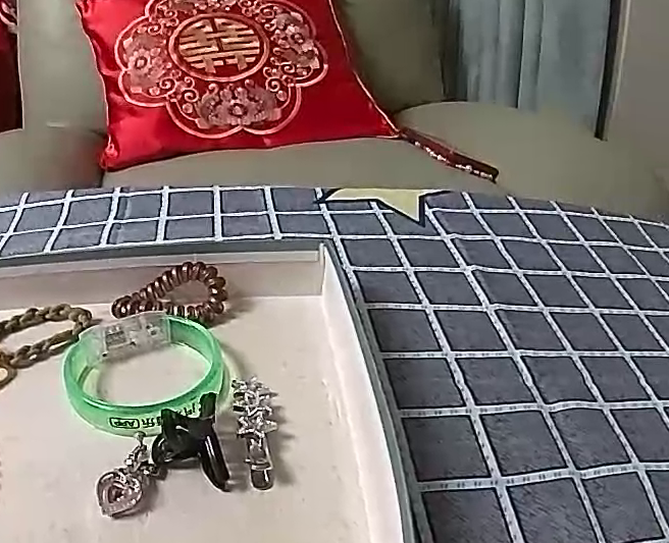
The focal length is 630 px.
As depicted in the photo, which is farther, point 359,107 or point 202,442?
point 359,107

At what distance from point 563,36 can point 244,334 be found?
0.90 metres

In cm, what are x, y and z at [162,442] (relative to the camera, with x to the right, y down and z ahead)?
(-6.9, 6.9, 23.9)

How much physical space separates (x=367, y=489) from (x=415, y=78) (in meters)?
1.03

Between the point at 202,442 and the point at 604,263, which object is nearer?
the point at 202,442

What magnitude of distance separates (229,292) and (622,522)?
240 mm

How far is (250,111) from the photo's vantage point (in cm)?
86.9

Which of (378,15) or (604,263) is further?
(378,15)

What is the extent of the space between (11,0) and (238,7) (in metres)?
0.82

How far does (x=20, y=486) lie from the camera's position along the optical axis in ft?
0.73

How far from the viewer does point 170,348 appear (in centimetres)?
31.0

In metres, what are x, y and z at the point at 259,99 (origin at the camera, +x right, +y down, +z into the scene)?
(-0.096, -0.249, 0.878)

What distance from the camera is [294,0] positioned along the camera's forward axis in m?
0.98

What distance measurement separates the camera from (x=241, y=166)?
80.3cm

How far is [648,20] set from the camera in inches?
37.02

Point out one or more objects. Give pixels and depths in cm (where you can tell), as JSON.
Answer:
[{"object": "brown coil hair tie", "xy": [172, 288]}, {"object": "braided brown bracelet", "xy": [45, 329]}, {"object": "silver rhinestone clip", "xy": [259, 431], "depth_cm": 25.4}, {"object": "red cushion", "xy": [228, 64], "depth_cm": 88.9}]

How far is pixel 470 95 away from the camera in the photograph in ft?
4.13

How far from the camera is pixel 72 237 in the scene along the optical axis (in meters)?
0.42
